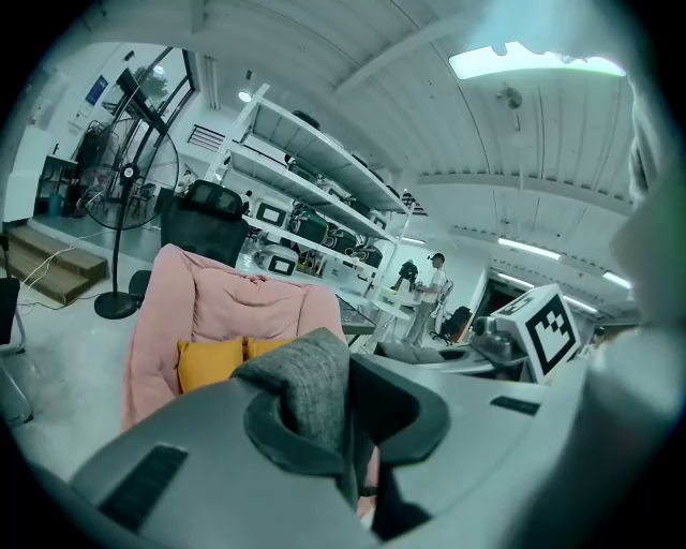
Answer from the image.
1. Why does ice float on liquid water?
Ice floats because it is less dense than liquid water.
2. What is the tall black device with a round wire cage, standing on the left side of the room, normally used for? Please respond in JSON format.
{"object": "pedestal fan", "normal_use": "circulating air to cool a room"}
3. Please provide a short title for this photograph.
Wide-Angle View of a Robotics Workspace
4. Depth to pixel column 483, row 248, please.
About 3.76 metres.
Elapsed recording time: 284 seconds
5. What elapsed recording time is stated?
284 seconds
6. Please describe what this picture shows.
The picture shows a fisheye view of a workshop-like room with a pink padded chair, a grey cloth held near the camera by a dark gripper, metal shelving, and a person standing in the background.
